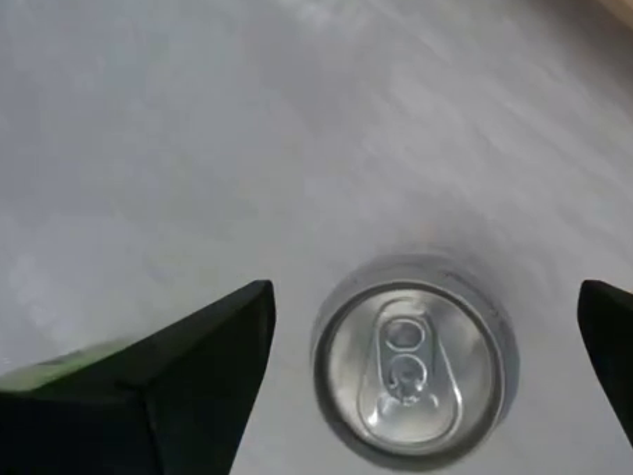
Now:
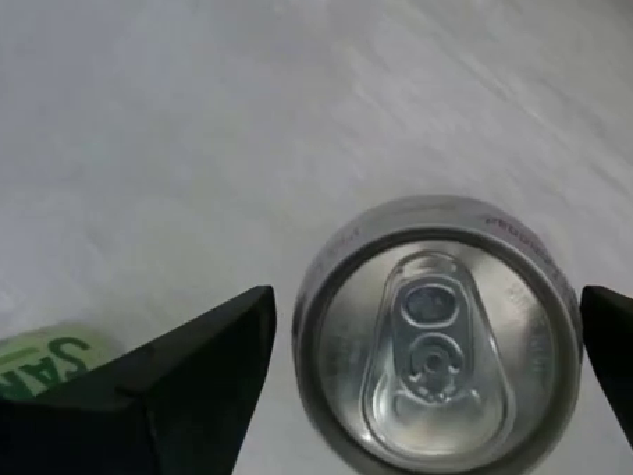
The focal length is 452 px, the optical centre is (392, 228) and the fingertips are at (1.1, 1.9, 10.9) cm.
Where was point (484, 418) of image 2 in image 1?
[440, 416]
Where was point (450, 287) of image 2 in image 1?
[418, 323]
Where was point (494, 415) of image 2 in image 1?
[447, 414]
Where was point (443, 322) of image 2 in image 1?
[412, 347]
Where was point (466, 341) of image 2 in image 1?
[429, 362]
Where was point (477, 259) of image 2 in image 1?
[438, 304]
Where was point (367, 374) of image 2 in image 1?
[360, 380]
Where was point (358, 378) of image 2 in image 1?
[353, 383]
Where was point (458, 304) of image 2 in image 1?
[423, 335]
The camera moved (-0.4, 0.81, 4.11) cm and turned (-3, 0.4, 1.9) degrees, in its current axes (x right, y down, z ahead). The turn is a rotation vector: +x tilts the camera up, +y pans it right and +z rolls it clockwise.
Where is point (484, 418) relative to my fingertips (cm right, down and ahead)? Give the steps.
Match in image 1: (440, 416)
Lens distortion: small
Corrected for the turn = (440, 416) rotated by (3, -0.4, -1.9) degrees = (442, 387)
Shift in x = 442 - 484 = -42 px
Pixels from centre = 442 - 392 = 50 px
Depth = (focal length · move right - pixels from centre · move ahead) / shift = (452 · (-0.4) - 50 · 4.11) / (-42) = (-180.8 - 205.5) / (-42) = -386.3 / (-42) = 9.2 cm
Right of the camera = (x - centre x) · depth / focal length = (484 - 392) · 9.2 / 452 = 1.9 cm
Down from the camera = (y - centre y) · depth / focal length = (418 - 228) · 9.2 / 452 = 3.9 cm
From the fingertips = (right, down, depth) - fingertips = (1.9, 3.9, 9.2) - (1.1, 1.9, 10.9) = (0.8, 2.0, -1.7) cm
Between the fingers? maybe
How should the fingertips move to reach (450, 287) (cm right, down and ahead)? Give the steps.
Match in image 1: (418, 323)
Lens distortion: small
Corrected for the turn = (418, 323) rotated by (3, -0.4, -1.9) degrees = (417, 298)
Shift in x = 417 - 450 = -33 px
Pixels from centre = 417 - 392 = 25 px
Depth = (focal length · move right - pixels from centre · move ahead) / shift = (452 · (-0.4) - 25 · 4.11) / (-33) = (-180.8 - 102.75) / (-33) = -283.55 / (-33) = 8.6 cm
Right of the camera = (x - centre x) · depth / focal length = (450 - 392) · 8.6 / 452 = 1.1 cm
Down from the camera = (y - centre y) · depth / focal length = (287 - 228) · 8.6 / 452 = 1.1 cm
From the fingertips = (right, down, depth) - fingertips = (1.1, 1.1, 8.6) - (1.1, 1.9, 10.9) = (0.0, -0.8, -2.3) cm
Between the fingers? maybe
